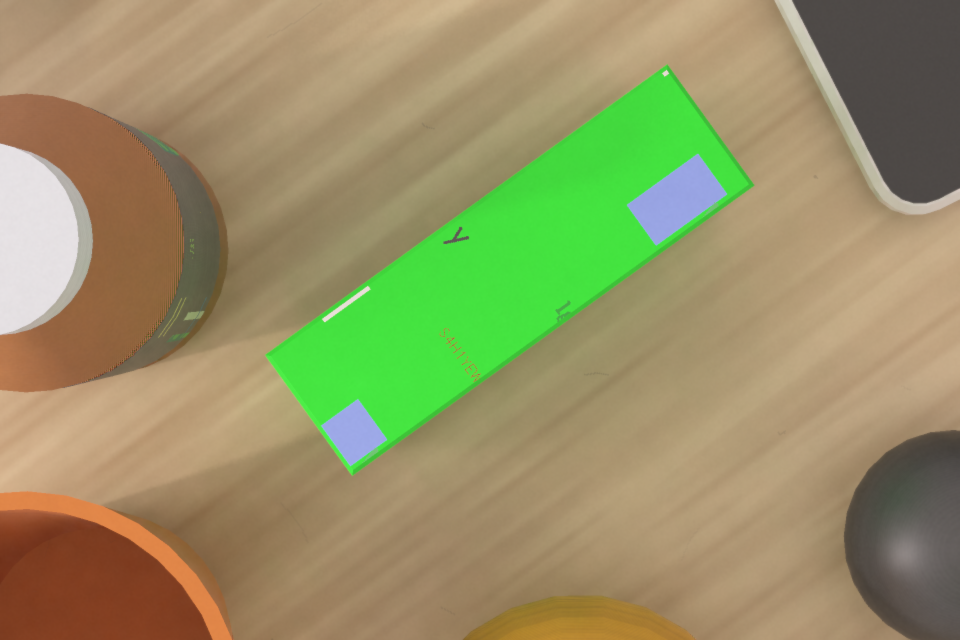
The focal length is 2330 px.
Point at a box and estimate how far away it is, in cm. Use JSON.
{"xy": [509, 270], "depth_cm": 40.1}
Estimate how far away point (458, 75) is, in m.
0.47
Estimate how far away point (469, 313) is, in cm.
40.1
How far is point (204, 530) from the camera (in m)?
0.47
